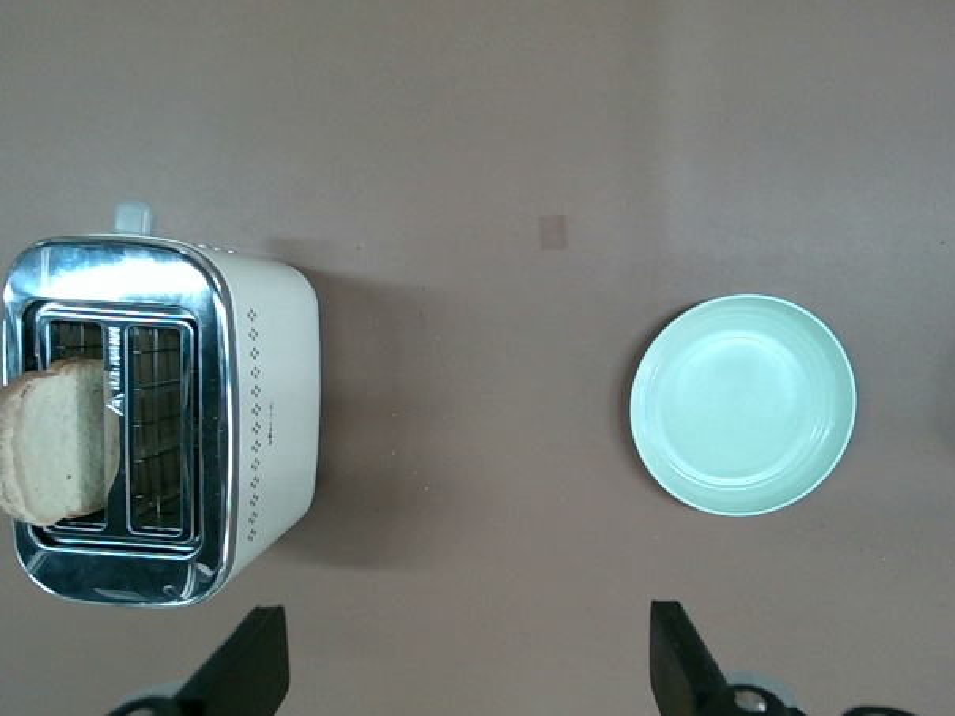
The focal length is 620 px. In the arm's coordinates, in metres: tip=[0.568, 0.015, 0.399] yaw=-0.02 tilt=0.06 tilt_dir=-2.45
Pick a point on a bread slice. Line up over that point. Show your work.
Bread slice: at (57, 449)
Where the gripper would land: (521, 396)
Offset right in the image: about -0.287 m
Offset up in the image: about 0.000 m
Image right, in the arm's axes = (cos(yaw), sin(yaw)) = (cos(-0.02), sin(-0.02)) = (1.000, -0.020)
Image up, in the arm's axes = (-sin(yaw), cos(yaw)) = (0.020, 1.000)
Move = offset right * image right + offset up * image up = -0.287 * (1.000, -0.020) + 0.000 * (0.020, 1.000) = (-0.287, 0.006) m
Goal = tip + move = (0.568, 0.015) + (-0.287, 0.006) = (0.281, 0.021) m
Length of the move = sqrt((-0.287)^2 + 0.006^2) = 0.287 m
Lined up already (within 0.02 m)? 0.287 >= 0.02, so no
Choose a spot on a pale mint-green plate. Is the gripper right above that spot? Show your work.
Pale mint-green plate: at (743, 410)
Where the gripper would land: (521, 396)
Offset right in the image: about 0.201 m
Offset up in the image: about -0.015 m
Image right, in the arm's axes = (cos(yaw), sin(yaw)) = (cos(-0.02), sin(-0.02)) = (1.000, -0.020)
Image up, in the arm's axes = (-sin(yaw), cos(yaw)) = (0.020, 1.000)
Move = offset right * image right + offset up * image up = 0.201 * (1.000, -0.020) + (-0.015) * (0.020, 1.000) = (0.201, -0.019) m
Goal = tip + move = (0.568, 0.015) + (0.201, -0.019) = (0.769, -0.004) m
Length of the move = sqrt(0.201^2 + (-0.019)^2) = 0.202 m
Lined up (within 0.02 m)? 0.202 >= 0.02, so no
